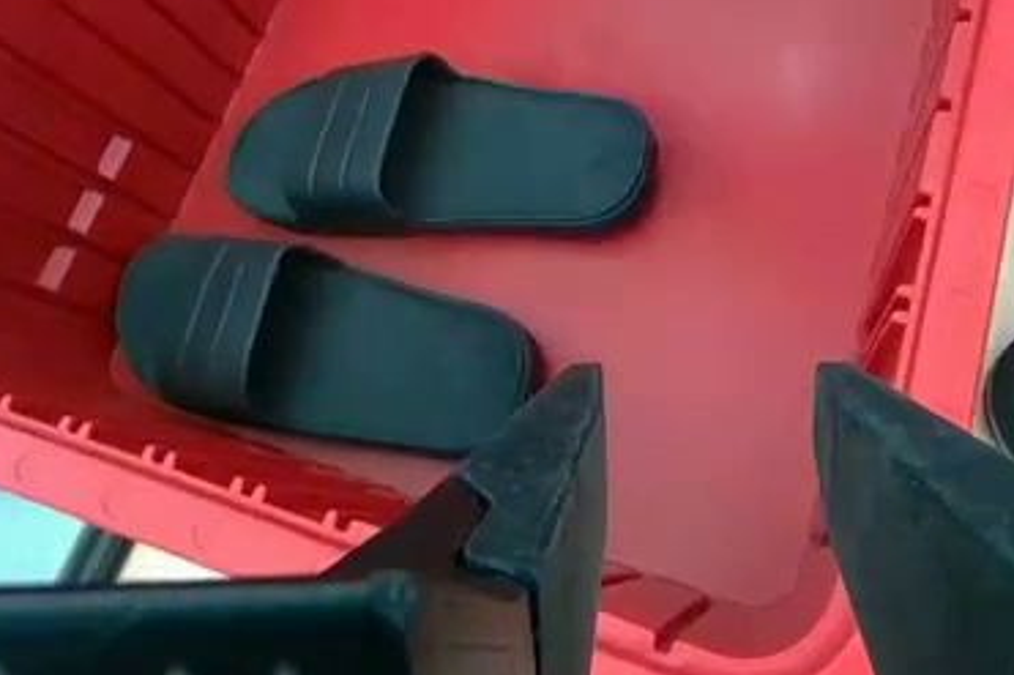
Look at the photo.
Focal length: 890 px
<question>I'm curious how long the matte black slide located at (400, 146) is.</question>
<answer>23.4 centimetres</answer>
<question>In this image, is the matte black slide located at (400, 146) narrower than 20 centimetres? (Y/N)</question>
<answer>Y</answer>
